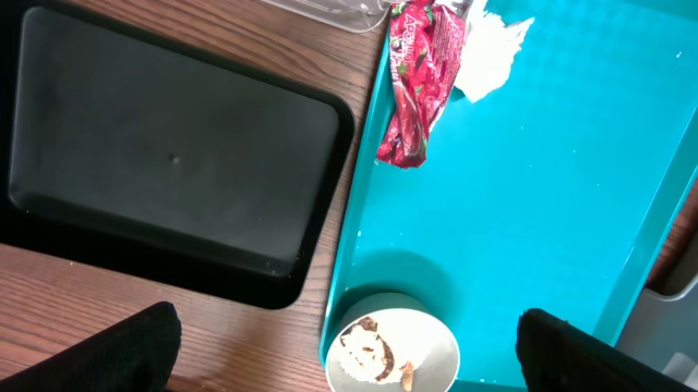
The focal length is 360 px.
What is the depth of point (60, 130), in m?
0.285
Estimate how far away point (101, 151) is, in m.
0.292
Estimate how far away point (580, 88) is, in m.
0.302
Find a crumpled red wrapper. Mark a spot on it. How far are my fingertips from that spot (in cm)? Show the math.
Where the fingertips would meet: pixel (346, 322), depth ≈ 9.5 cm
Crumpled red wrapper: pixel (412, 88), depth ≈ 27.0 cm
Forward = object depth − fingertip depth = 27.0 − 9.5 = 17.5 cm
Right of the fingertips ≈ 4.9 cm
Down from the fingertips ≈ -11.6 cm
Distance = √(forward² + right² + down²) = √(17.5² + 4.9² + (-11.6)²) = 21.6 cm
